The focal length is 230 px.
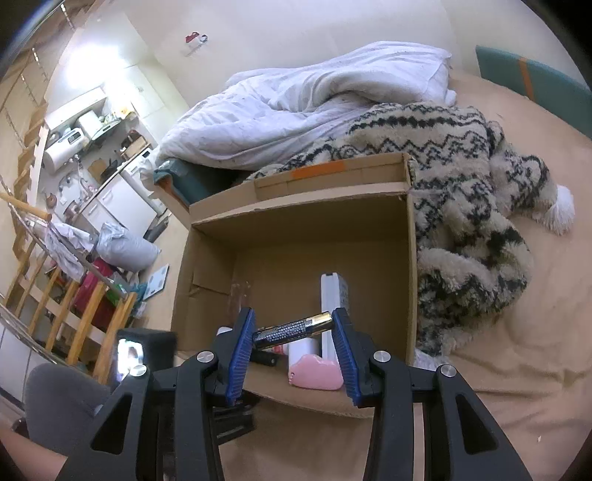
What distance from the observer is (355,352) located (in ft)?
0.262

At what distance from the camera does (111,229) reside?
1479 millimetres

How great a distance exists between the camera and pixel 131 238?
1.614 meters

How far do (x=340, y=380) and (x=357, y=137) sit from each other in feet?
1.321

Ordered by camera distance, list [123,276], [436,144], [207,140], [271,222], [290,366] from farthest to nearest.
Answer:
[123,276]
[207,140]
[436,144]
[271,222]
[290,366]

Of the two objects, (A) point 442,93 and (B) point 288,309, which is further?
(A) point 442,93

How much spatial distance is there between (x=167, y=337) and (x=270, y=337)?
96 millimetres

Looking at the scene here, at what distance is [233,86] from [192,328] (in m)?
1.305

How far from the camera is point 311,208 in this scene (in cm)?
22.5

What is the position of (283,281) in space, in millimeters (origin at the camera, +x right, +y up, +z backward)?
(-15, -35, -324)

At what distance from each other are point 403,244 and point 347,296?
0.310 feet

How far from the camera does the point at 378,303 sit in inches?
9.89

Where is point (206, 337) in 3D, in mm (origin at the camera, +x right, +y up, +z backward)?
(-134, -123, -314)

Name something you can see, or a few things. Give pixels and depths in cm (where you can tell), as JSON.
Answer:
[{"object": "patterned fleece blanket", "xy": [474, 207], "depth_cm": 20.0}, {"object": "white duvet", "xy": [296, 107], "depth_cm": 63.6}, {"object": "teal headboard", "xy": [537, 85]}, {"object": "black-and-gold battery", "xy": [294, 329], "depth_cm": 11.4}]

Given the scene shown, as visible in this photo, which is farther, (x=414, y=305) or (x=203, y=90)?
(x=203, y=90)

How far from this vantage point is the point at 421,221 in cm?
26.5

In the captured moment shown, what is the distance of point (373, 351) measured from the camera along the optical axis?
8.0cm

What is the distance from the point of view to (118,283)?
142.8 centimetres
